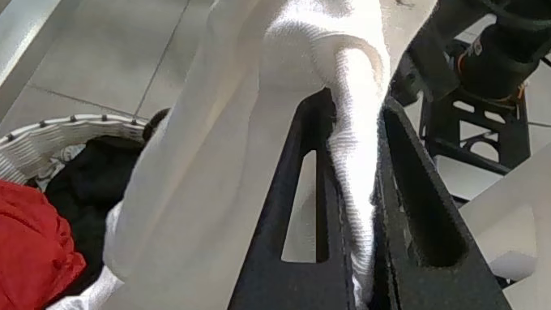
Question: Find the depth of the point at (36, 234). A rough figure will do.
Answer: About 0.61 m

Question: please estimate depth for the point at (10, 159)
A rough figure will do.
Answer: About 0.72 m

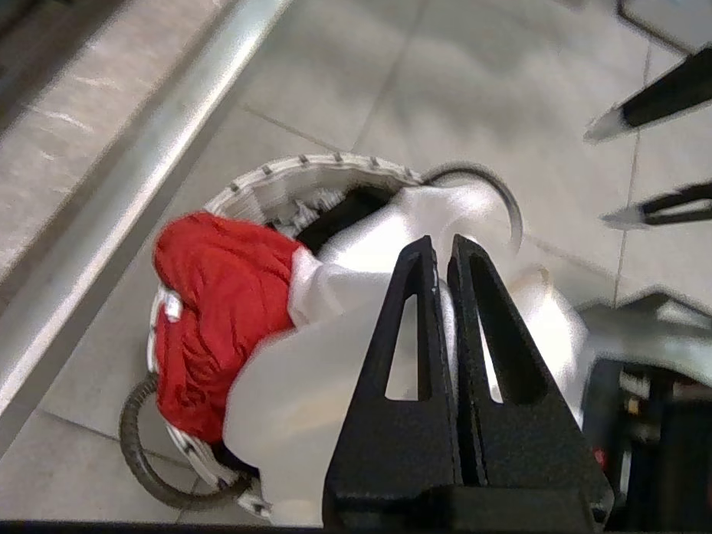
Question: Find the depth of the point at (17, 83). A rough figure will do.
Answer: About 0.54 m

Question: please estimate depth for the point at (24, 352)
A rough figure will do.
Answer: About 0.66 m

